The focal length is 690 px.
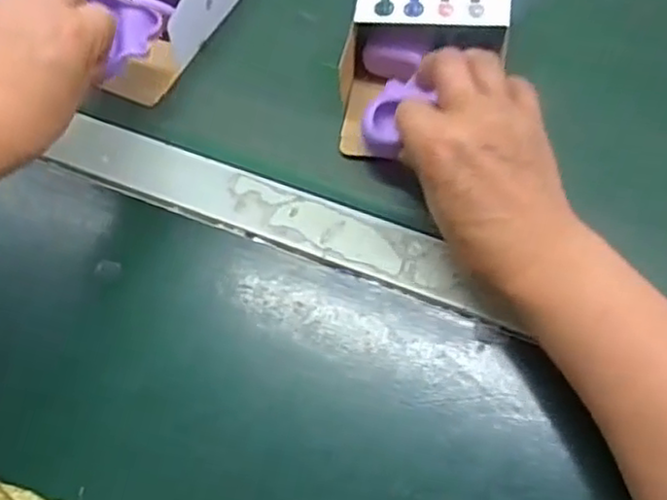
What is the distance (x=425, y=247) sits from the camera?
413 millimetres

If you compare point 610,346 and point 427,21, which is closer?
point 610,346

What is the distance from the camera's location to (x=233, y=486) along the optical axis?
0.372m

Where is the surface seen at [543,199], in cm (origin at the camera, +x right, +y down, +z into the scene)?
(10.6, -2.5, 34.0)

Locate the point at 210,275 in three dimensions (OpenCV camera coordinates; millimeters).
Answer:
(-73, 17, 427)

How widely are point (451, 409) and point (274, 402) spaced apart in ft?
0.329

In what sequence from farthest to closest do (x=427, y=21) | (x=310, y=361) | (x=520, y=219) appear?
(x=427, y=21), (x=310, y=361), (x=520, y=219)

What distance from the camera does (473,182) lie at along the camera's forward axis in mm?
349

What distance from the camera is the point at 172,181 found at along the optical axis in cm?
46.5

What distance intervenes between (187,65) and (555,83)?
258 mm

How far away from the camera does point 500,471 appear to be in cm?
34.5

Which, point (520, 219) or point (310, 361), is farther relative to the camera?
point (310, 361)

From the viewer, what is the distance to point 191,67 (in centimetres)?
51.0

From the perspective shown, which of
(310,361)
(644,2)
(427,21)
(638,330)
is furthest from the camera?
(644,2)

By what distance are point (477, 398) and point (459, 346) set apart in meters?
0.032

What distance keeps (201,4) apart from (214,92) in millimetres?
57

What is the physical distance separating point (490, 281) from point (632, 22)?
0.258 meters

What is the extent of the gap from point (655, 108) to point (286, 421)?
1.049 ft

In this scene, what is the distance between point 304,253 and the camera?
424 mm

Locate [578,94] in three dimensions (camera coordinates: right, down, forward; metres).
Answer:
(0.173, -0.108, 0.480)

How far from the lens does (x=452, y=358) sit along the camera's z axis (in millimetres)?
378

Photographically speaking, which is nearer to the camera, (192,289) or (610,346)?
(610,346)

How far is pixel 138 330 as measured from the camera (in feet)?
1.366
